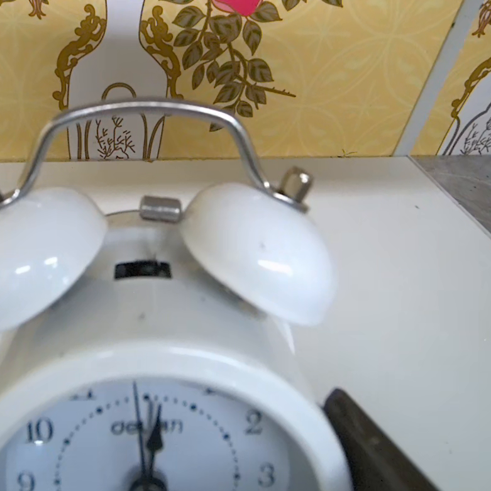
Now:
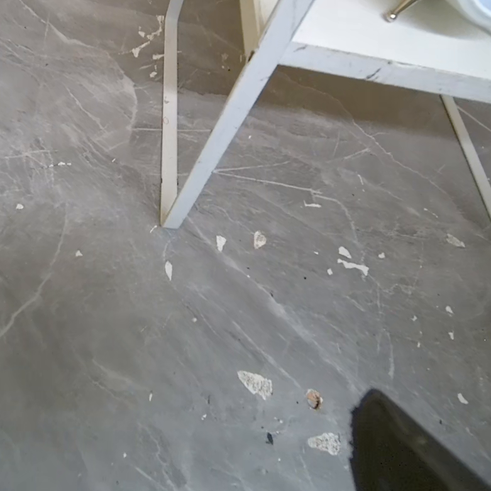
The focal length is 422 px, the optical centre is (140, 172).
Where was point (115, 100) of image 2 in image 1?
out of view
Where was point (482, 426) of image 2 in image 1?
out of view
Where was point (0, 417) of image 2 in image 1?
out of view
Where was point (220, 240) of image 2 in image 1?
out of view
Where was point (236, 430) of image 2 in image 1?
out of view
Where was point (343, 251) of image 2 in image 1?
out of view
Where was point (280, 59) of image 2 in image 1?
out of view
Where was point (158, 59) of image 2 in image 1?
out of view
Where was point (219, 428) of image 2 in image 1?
out of view
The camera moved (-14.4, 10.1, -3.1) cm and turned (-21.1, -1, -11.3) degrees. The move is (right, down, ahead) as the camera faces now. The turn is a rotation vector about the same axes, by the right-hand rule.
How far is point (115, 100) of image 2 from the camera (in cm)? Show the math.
Match in image 1: out of view, so can't triangulate
Depth ≈ 34.0 cm
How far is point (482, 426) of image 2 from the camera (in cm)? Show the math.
Match in image 1: out of view, so can't triangulate
Depth ≈ 26.5 cm
